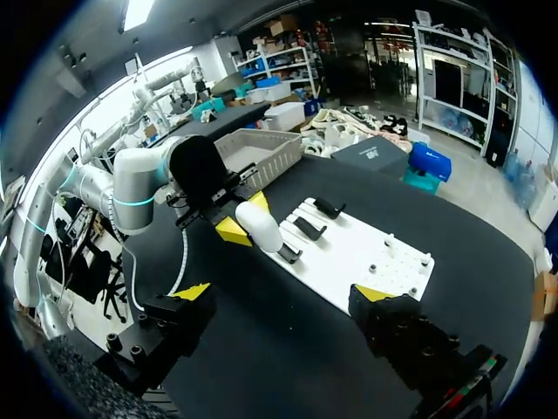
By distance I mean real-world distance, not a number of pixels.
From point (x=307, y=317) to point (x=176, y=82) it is 2208 millimetres.
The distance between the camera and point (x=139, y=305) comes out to 323 millimetres.
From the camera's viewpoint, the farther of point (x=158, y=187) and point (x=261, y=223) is point (x=158, y=187).
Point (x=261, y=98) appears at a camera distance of 2321 millimetres.
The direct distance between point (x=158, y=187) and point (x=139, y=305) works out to 304 millimetres.
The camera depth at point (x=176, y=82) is 1281 millimetres.
